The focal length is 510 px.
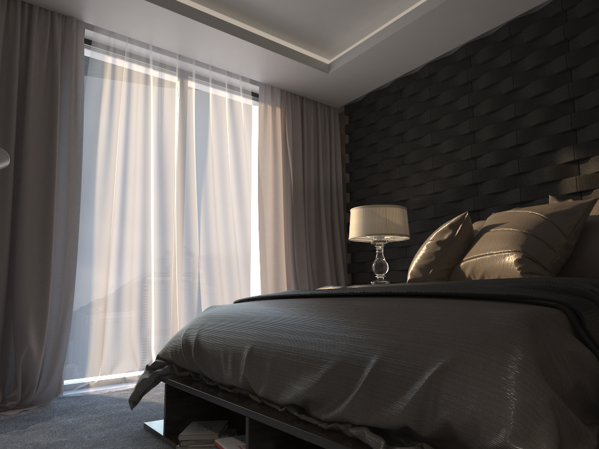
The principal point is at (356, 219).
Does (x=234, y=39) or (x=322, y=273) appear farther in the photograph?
(x=322, y=273)

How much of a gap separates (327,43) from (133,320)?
2.65m

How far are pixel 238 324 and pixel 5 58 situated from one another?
260 centimetres

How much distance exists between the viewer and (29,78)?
3.22 meters

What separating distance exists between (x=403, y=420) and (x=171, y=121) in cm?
344

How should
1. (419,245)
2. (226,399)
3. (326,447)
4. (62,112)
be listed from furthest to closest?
(419,245) → (62,112) → (226,399) → (326,447)

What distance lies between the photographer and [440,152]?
13.5 feet

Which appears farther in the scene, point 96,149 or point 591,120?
point 96,149

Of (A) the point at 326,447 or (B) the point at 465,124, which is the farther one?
(B) the point at 465,124

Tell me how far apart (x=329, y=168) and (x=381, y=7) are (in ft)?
5.72

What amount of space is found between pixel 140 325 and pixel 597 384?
328cm

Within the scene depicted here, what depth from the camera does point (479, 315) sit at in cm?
114

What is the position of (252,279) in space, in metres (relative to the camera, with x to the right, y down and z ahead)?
(-0.88, 0.51, 4.36)

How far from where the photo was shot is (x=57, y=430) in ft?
7.87

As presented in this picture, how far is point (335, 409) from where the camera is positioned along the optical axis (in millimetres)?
1266

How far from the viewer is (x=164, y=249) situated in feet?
12.5

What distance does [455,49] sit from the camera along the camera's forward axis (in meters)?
4.16

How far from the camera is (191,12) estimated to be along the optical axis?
3.55 m

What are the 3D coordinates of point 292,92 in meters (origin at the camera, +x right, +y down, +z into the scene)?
(-0.60, -1.20, 4.85)

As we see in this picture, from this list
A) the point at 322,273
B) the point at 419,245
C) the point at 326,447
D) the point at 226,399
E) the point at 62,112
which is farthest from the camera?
the point at 322,273

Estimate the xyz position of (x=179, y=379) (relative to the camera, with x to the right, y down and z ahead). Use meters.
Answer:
(-0.75, 0.68, 2.18)

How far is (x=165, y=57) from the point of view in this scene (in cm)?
401

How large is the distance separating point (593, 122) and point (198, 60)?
118 inches
